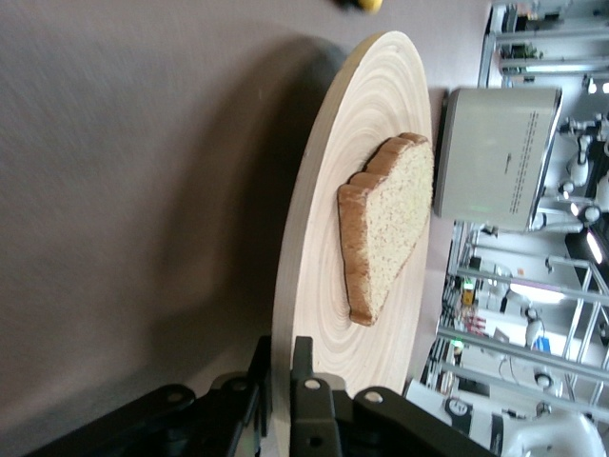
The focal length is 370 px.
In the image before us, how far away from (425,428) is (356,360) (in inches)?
7.51

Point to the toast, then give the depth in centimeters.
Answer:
[384, 223], 23.8 centimeters

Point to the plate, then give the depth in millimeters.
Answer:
(313, 276), 194 millimeters

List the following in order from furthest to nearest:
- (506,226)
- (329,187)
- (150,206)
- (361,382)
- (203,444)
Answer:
(506,226)
(361,382)
(329,187)
(150,206)
(203,444)

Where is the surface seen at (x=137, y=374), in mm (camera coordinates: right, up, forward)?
(-62, -52, 135)

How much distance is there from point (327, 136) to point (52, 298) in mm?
108

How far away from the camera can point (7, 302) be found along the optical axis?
93 mm

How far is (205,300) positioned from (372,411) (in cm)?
8.9

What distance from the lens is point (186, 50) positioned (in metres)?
0.130

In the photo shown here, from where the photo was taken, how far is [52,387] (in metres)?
0.107

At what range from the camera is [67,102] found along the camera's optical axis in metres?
0.097

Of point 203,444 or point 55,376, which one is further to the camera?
point 55,376

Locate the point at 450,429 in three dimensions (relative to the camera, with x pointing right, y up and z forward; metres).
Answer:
(0.038, -0.052, 0.096)

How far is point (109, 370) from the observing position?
12.3cm

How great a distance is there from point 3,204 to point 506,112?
690mm

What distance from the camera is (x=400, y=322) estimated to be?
36.4 centimetres

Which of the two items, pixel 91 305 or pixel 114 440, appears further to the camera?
pixel 91 305

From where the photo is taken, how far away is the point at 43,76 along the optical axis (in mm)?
91

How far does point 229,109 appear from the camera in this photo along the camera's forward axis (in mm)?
155
